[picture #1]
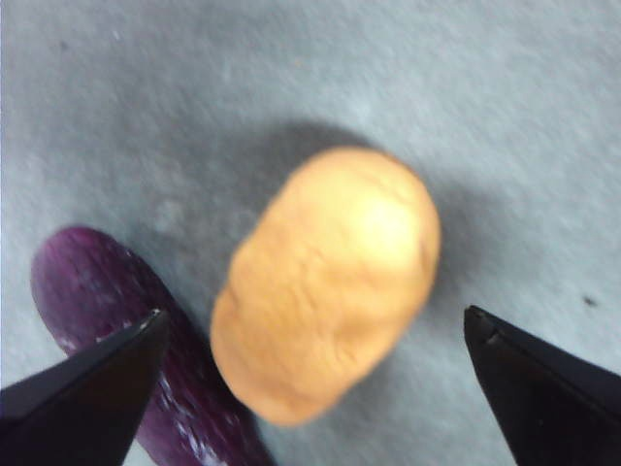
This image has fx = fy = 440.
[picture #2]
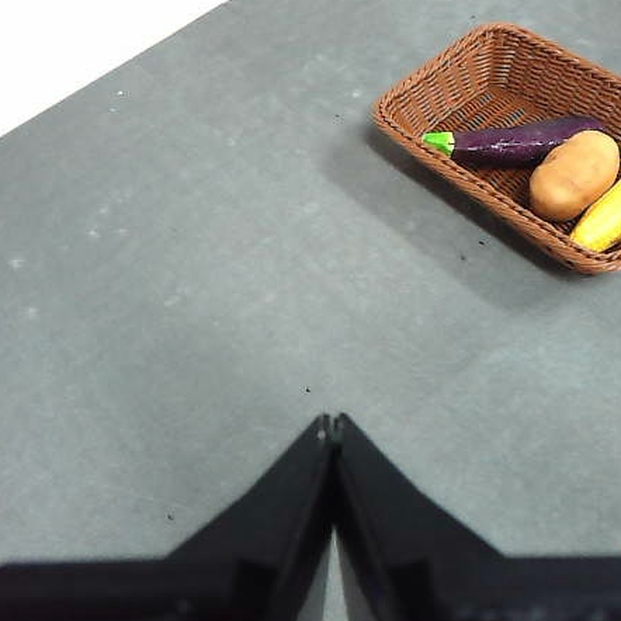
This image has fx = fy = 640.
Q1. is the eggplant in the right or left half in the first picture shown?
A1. left

